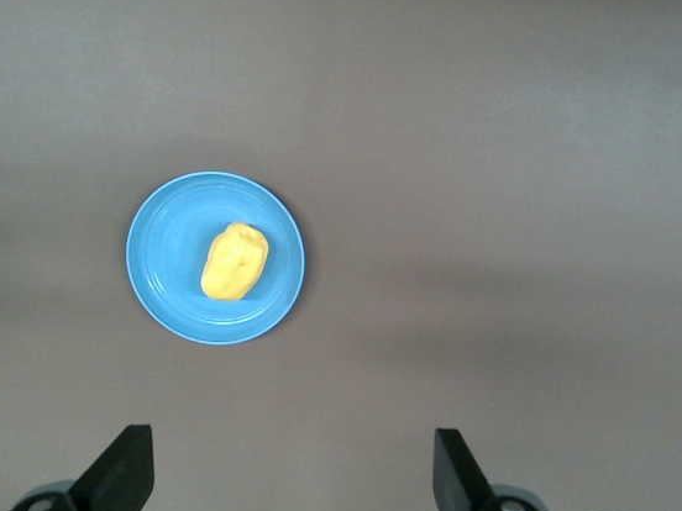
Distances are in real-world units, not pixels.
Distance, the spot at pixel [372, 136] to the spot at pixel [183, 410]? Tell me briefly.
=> Around 15.9 inches.
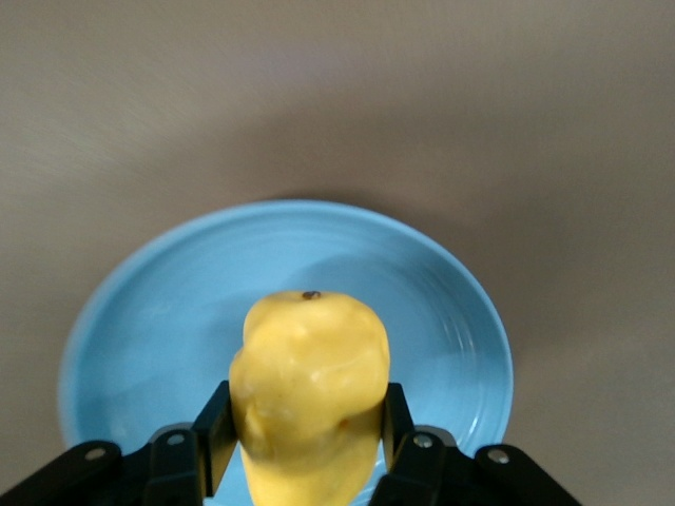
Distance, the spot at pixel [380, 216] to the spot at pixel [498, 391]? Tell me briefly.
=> Around 4.0 inches.
